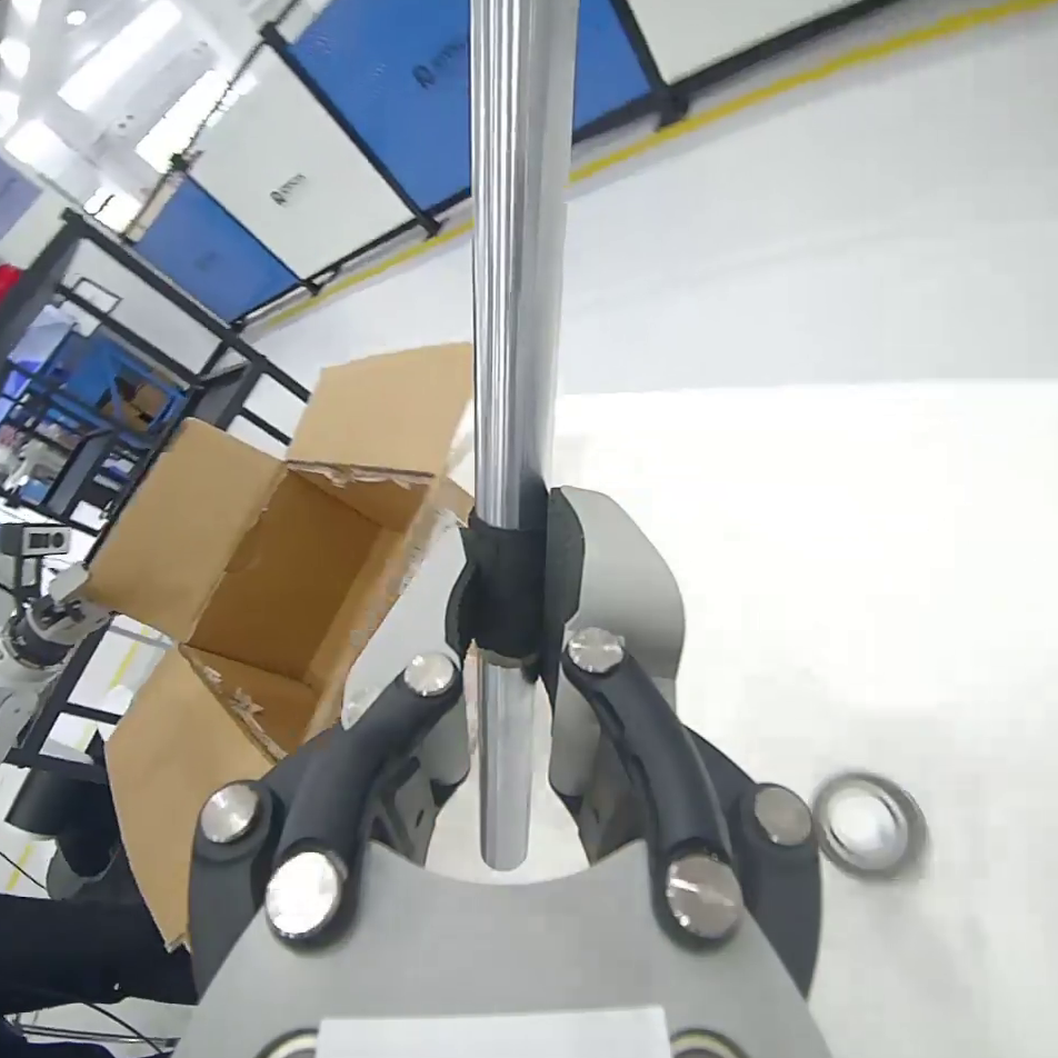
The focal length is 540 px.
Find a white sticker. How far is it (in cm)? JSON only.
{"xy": [489, 1052], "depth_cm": 5.0}
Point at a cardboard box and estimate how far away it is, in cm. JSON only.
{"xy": [279, 552], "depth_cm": 63.4}
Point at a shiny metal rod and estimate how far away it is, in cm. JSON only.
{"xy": [513, 196], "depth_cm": 8.6}
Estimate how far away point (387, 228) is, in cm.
306.6
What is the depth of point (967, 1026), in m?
0.222
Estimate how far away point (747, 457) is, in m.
0.436
